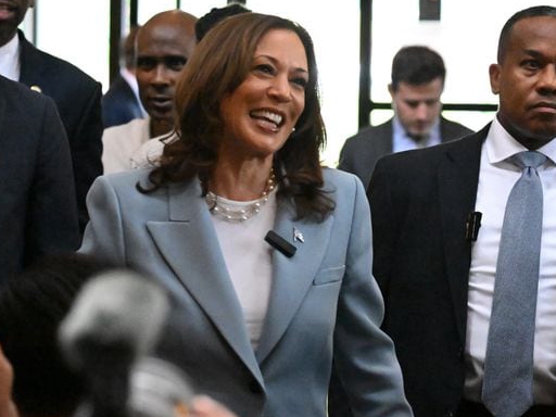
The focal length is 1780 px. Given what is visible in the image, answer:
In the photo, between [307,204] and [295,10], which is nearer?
[307,204]

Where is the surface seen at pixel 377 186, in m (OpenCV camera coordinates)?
(0.26, -0.06, 4.71)

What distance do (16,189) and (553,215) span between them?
54.1 inches

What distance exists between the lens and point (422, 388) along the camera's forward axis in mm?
4468

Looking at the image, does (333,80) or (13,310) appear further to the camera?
(333,80)

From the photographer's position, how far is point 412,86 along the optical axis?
7977 mm

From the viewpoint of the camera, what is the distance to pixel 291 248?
3783 millimetres

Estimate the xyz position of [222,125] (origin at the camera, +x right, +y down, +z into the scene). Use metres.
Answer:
(-0.12, -0.18, 3.93)

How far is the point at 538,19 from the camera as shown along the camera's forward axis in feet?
15.5

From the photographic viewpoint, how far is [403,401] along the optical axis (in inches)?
154

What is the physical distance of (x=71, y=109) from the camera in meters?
5.21

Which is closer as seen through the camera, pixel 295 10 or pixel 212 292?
pixel 212 292

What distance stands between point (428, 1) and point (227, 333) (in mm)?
6355

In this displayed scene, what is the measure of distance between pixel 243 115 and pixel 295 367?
572mm

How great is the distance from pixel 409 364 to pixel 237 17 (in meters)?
1.09

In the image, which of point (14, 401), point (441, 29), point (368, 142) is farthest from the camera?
point (441, 29)

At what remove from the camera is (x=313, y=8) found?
981 centimetres

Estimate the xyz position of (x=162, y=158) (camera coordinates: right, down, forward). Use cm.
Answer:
(-26, -11, 396)

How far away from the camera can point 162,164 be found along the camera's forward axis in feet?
12.9

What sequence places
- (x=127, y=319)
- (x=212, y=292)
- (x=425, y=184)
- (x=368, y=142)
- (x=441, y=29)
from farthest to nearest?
(x=441, y=29)
(x=368, y=142)
(x=425, y=184)
(x=212, y=292)
(x=127, y=319)

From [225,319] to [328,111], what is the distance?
6245mm

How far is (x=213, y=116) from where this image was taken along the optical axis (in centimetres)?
393

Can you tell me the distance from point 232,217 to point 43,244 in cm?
60
